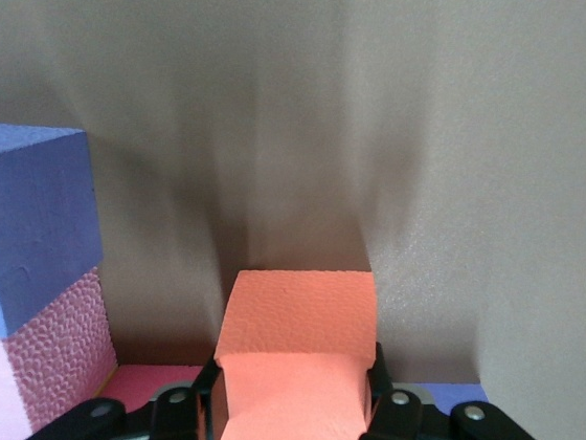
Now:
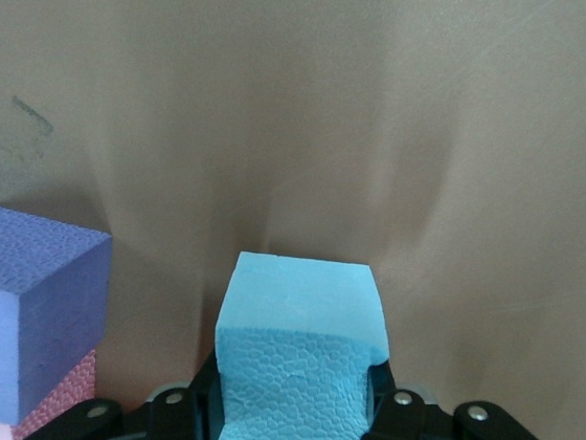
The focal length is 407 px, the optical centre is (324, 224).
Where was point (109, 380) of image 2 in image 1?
[123, 312]
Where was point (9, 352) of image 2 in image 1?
out of view
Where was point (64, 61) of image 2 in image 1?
out of view
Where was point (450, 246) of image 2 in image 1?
[481, 60]
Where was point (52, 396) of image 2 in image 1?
[52, 317]
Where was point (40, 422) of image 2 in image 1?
[41, 346]
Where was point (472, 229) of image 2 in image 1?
[505, 32]
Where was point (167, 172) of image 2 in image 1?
[131, 33]
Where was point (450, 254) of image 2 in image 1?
[483, 70]
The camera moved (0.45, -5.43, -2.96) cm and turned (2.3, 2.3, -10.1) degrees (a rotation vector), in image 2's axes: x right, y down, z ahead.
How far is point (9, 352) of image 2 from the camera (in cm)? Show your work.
In image 1: out of view, so can't triangulate
Depth ≈ 14.3 cm
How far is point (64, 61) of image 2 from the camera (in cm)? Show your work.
In image 1: out of view, so can't triangulate
Depth ≈ 16.8 cm
